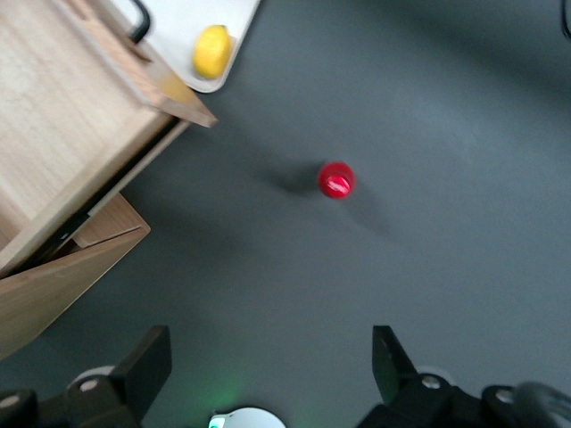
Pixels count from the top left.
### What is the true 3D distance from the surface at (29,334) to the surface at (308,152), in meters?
0.612

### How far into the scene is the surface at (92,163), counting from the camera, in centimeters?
32.9

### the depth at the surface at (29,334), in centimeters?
63.1

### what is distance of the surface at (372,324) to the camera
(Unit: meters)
0.634

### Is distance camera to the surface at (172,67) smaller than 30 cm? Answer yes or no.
no

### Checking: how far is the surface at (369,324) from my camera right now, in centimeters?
63.5

